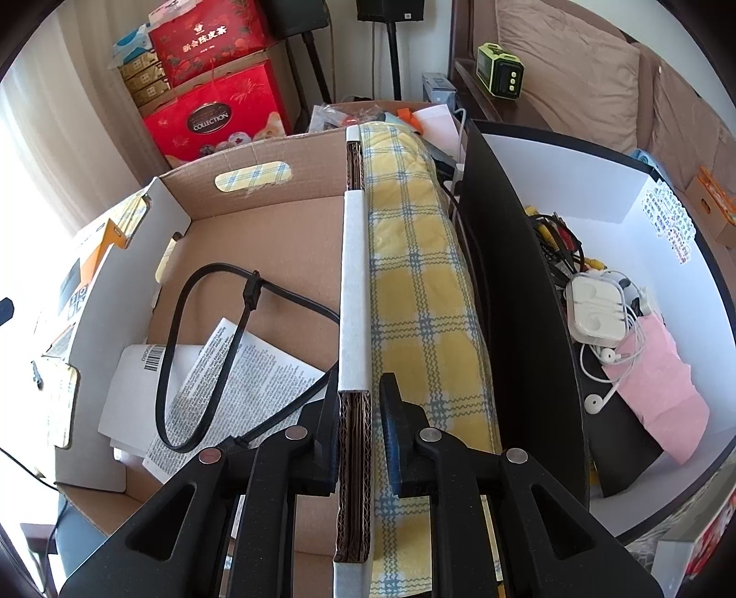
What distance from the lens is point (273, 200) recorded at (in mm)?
217

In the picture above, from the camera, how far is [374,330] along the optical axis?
6.26 inches

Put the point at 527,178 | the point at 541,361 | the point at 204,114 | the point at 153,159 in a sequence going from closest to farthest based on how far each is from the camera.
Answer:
the point at 541,361, the point at 527,178, the point at 204,114, the point at 153,159

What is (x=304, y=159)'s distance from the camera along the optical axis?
0.188 m

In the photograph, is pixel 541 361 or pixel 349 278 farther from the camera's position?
pixel 541 361

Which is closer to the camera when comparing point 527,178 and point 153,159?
point 527,178

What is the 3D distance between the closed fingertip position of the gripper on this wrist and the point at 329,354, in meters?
0.032

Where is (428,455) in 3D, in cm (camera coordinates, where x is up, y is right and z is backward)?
(-4.3, 1.9, -7.2)

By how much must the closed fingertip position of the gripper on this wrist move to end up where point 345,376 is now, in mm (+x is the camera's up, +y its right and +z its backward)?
(15, -6, 43)

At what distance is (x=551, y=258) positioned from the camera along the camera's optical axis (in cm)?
23.2

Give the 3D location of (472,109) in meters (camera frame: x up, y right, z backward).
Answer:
(0.423, 0.240, -0.469)

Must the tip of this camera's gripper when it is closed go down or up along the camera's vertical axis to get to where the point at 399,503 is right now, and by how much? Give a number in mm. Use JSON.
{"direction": "down", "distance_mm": 58}

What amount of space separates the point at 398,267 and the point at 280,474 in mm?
142

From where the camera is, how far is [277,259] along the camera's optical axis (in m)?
0.192

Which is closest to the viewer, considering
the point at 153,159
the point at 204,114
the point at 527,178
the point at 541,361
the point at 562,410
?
the point at 562,410

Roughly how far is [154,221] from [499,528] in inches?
10.82

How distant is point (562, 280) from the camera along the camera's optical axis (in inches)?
8.35

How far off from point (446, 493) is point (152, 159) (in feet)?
2.877

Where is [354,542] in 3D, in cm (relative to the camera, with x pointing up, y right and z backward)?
(-7.3, -0.2, -6.5)

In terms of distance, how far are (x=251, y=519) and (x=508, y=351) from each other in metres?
0.177

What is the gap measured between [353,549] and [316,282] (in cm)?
14.9

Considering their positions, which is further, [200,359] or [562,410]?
[200,359]

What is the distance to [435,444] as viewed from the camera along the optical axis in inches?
2.88

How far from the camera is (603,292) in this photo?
0.587 feet

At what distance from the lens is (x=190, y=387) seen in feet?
0.443

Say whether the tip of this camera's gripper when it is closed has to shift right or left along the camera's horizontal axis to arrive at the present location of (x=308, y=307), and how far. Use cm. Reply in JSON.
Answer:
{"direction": "left", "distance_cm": 3.3}

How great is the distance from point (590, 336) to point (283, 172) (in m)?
0.276
